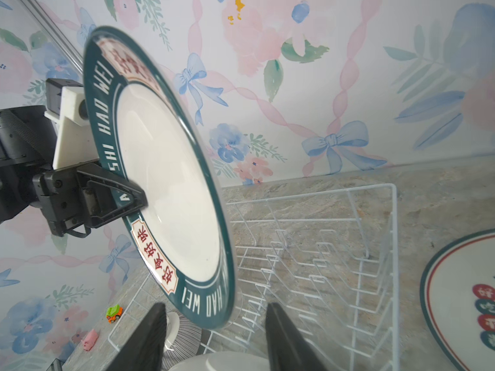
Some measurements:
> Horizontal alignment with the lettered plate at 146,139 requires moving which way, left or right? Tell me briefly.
Left, no doubt.
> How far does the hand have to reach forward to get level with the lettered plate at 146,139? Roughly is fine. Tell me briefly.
The lettered plate at 146,139: 111 millimeters.
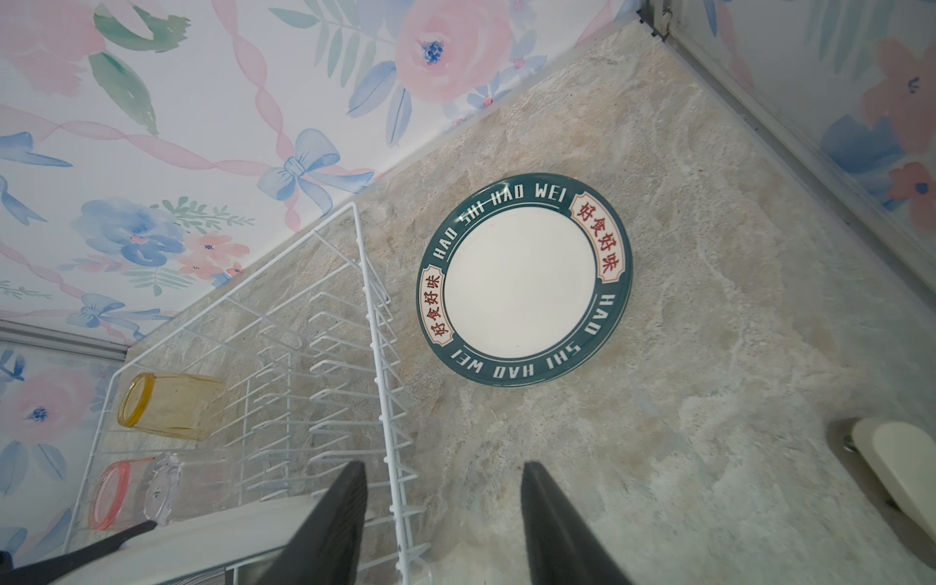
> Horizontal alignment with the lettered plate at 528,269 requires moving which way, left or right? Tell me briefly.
Right, no doubt.
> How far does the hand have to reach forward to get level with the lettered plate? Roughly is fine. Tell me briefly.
The lettered plate: 234 millimeters.
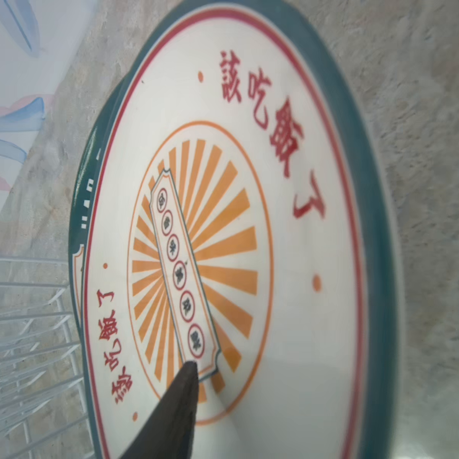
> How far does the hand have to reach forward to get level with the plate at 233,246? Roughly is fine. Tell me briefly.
The plate: 26 millimeters.
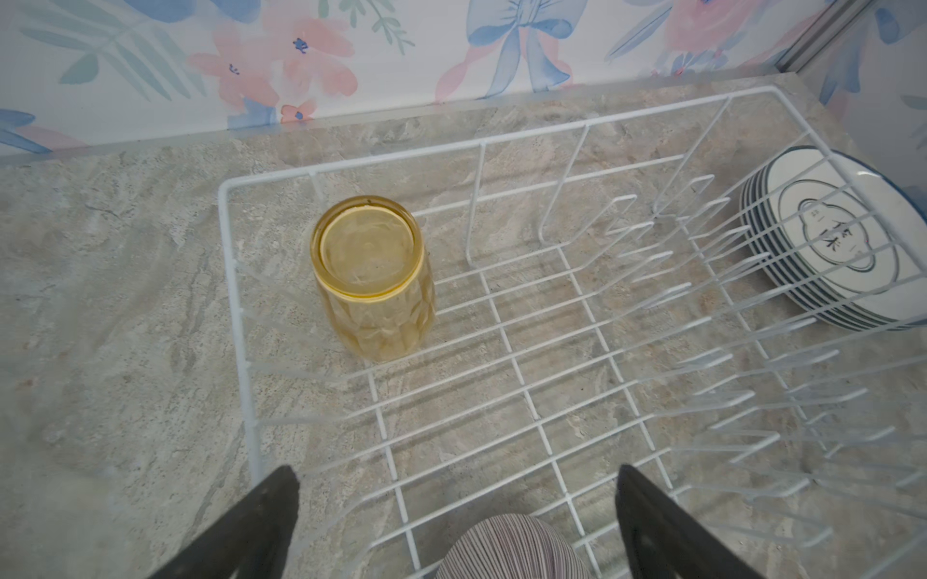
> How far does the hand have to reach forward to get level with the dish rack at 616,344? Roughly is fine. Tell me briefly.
The dish rack: 189 millimeters.
